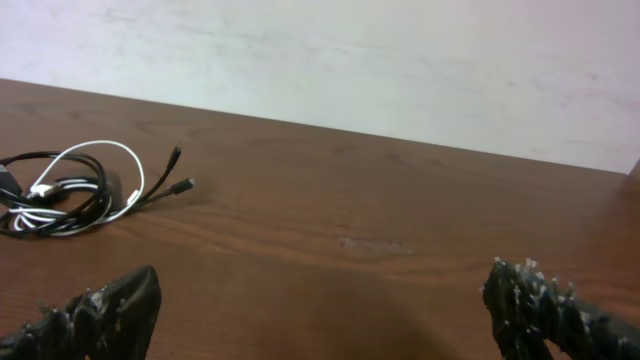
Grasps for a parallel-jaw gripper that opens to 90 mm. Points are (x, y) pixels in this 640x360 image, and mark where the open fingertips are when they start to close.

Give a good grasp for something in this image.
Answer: [[178, 180], [193, 207]]

